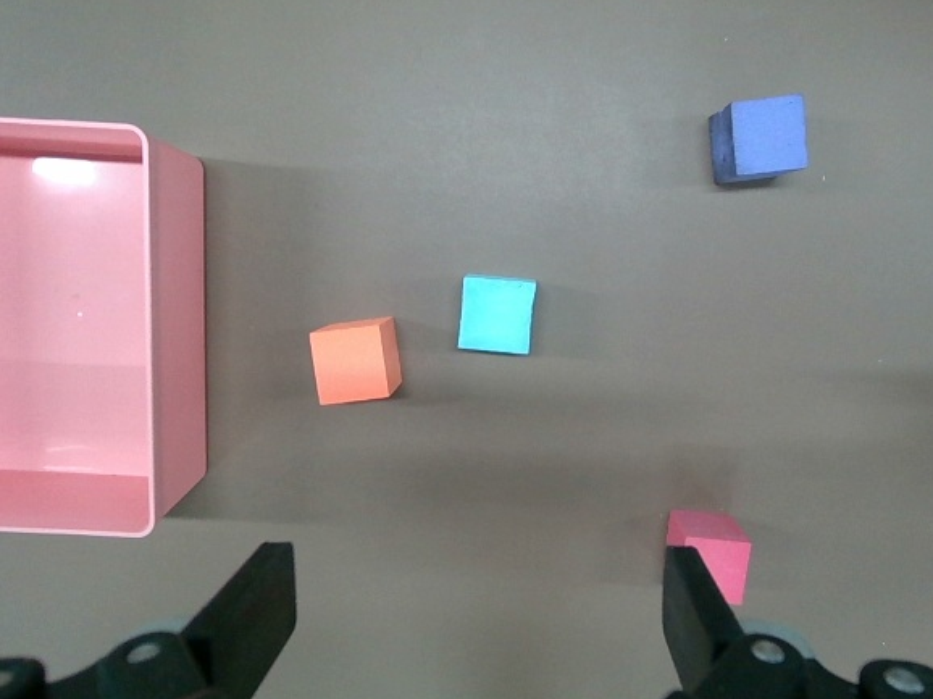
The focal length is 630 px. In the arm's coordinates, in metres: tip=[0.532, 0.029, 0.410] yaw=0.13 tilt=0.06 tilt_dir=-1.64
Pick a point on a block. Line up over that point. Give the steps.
Block: at (357, 364)
Where the gripper would land: (514, 337)
Offset right in the image ≈ -0.130 m
Offset up in the image ≈ -0.019 m
Image right, in the arm's axes = (cos(yaw), sin(yaw)) = (cos(0.13), sin(0.13)) = (0.992, 0.130)
Image up, in the arm's axes = (-sin(yaw), cos(yaw)) = (-0.130, 0.992)
Move = offset right * image right + offset up * image up = -0.130 * (0.992, 0.130) + (-0.019) * (-0.130, 0.992) = (-0.126, -0.036) m
New position = tip + move = (0.532, 0.029) + (-0.126, -0.036) = (0.406, -0.007) m
Length of the move = sqrt((-0.126)^2 + (-0.036)^2) = 0.131 m
Lined up before the move (within 0.02 m)? 0.131 >= 0.02, so no
